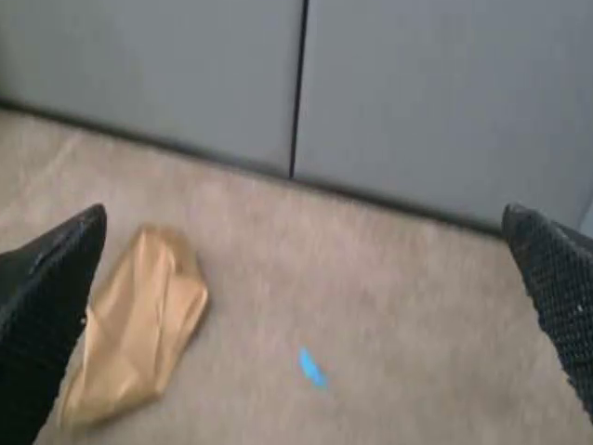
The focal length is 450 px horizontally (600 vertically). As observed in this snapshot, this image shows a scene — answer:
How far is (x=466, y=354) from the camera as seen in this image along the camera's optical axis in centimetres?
56.2

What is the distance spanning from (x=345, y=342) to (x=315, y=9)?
32.9 centimetres

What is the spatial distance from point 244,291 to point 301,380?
12.3cm

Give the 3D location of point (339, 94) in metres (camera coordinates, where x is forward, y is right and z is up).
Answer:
(0.663, 0.061, 0.141)

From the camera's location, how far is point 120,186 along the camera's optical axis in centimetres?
69.3

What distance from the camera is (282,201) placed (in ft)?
2.33

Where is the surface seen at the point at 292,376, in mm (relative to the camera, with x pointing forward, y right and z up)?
(512, -5, -127)

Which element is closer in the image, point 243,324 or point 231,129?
point 243,324

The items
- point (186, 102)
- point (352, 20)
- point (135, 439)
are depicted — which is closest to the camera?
point (135, 439)

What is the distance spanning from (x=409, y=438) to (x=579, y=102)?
15.49 inches

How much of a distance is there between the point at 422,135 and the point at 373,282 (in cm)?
17.9

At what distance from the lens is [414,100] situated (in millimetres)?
646

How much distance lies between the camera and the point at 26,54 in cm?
73.4

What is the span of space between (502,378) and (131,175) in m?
0.56

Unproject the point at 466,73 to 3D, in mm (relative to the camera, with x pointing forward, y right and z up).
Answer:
(616, 223, 149)

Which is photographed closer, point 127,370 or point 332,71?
point 127,370

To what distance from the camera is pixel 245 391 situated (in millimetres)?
492

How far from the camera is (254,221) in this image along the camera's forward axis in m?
0.67

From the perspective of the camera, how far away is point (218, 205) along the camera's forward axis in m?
0.69

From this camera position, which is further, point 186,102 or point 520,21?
point 186,102

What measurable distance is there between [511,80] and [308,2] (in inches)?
10.87

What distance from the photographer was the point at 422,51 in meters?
0.61

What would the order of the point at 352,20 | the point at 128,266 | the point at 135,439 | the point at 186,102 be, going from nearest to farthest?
the point at 135,439
the point at 128,266
the point at 352,20
the point at 186,102
